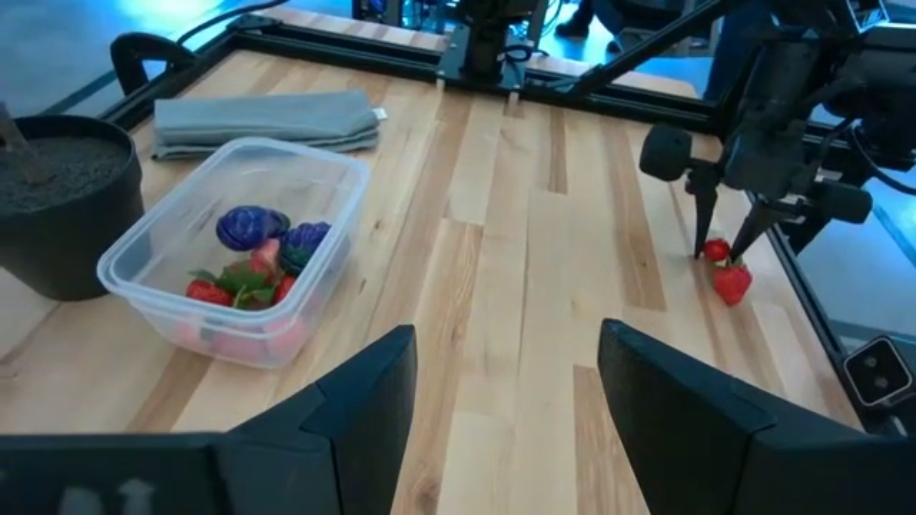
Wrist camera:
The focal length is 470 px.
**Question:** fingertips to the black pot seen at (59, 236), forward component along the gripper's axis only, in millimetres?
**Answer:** The forward offset of the black pot seen at (59, 236) from the gripper's fingertips along the gripper's axis is 187 mm.

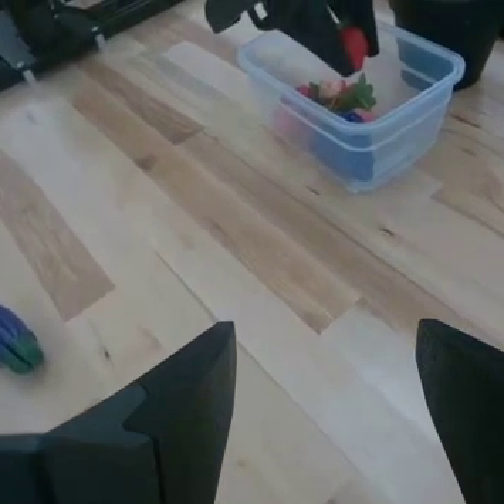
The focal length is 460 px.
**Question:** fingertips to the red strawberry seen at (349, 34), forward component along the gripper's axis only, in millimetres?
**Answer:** The forward offset of the red strawberry seen at (349, 34) from the gripper's fingertips along the gripper's axis is 310 mm.

